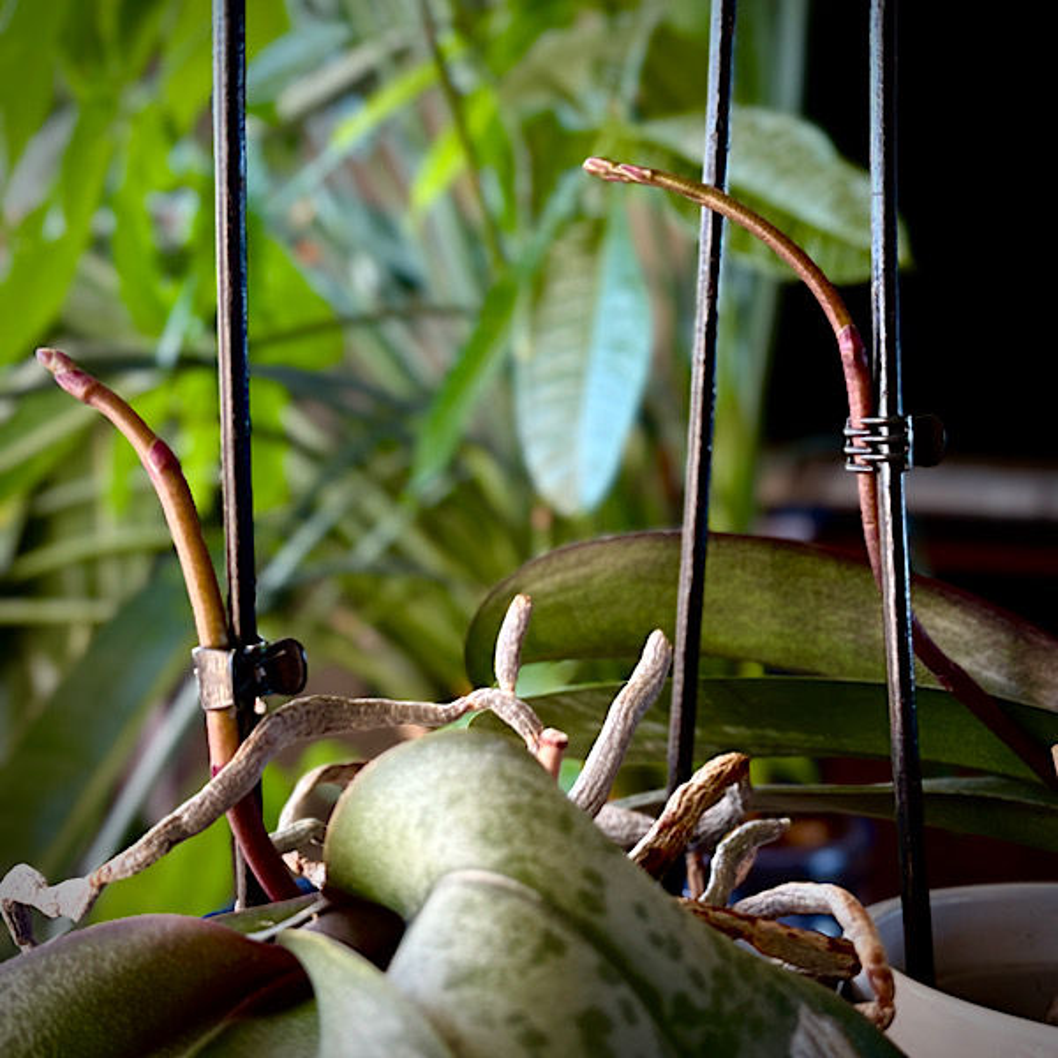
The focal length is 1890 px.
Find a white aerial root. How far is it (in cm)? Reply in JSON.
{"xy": [849, 926], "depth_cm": 40.0}
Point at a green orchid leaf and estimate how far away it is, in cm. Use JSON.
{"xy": [552, 916], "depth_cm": 35.0}
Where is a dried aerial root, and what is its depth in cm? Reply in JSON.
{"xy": [621, 725], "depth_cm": 41.9}
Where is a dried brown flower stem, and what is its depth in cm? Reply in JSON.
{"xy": [859, 413], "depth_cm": 44.7}
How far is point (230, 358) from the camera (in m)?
0.451
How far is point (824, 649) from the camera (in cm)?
52.6
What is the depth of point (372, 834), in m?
0.371
